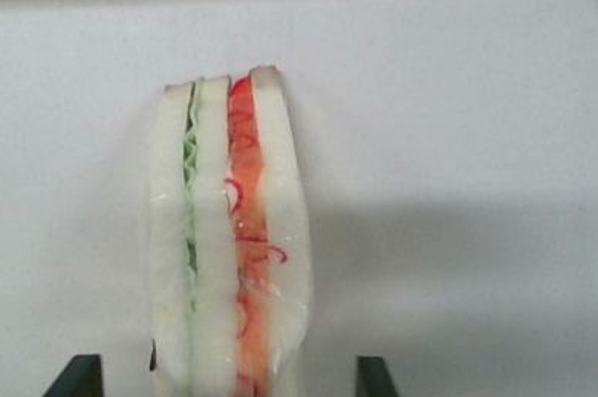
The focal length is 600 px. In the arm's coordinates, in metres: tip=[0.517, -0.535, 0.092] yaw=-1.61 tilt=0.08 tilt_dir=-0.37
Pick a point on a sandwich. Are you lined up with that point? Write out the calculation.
Sandwich: at (230, 286)
Going straight down, the gripper lands at: (233, 367)
Error right in the image ≈ -0.001 m
Error up in the image ≈ 0.023 m
Image right, in the arm's axes = (cos(yaw), sin(yaw)) = (cos(-1.61), sin(-1.61)) = (-0.039, -0.999)
Image up, in the arm's axes = (-sin(yaw), cos(yaw)) = (0.999, -0.039)
Move = error right · image right + error up · image up = -0.001 · (-0.039, -0.999) + 0.023 · (0.999, -0.039) = (0.023, 0.000) m
Goal = tip + move = (0.517, -0.535) + (0.023, 0.000) = (0.540, -0.535) m
Length of the move = √(0.023² + 0.000²) = 0.023 m
Lined up (within 0.02 m)? 0.023 ≥ 0.02, so no
